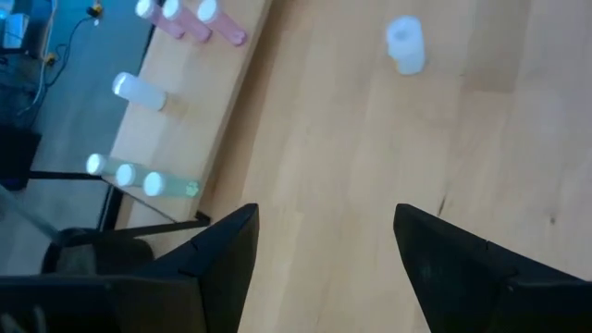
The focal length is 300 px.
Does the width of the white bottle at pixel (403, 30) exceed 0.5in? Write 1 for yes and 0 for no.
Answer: 1
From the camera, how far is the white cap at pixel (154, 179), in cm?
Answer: 32.6cm.
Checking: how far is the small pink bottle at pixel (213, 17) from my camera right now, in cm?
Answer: 33.2cm.
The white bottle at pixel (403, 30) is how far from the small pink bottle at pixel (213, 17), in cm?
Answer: 20.5cm.
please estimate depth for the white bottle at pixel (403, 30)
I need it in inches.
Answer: 11.0in.
